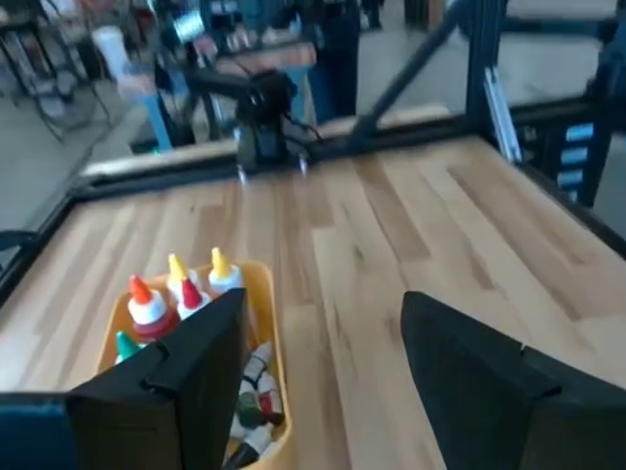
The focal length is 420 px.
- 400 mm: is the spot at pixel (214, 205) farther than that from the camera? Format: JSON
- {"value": true}
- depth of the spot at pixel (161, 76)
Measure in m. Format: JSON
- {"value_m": 0.789}
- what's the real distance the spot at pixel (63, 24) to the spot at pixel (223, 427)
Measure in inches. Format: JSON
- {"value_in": 225.9}
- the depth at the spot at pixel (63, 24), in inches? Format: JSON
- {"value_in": 178.1}
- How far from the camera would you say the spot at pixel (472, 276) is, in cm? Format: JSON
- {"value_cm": 46.4}
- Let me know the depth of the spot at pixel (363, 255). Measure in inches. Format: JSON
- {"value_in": 20.4}
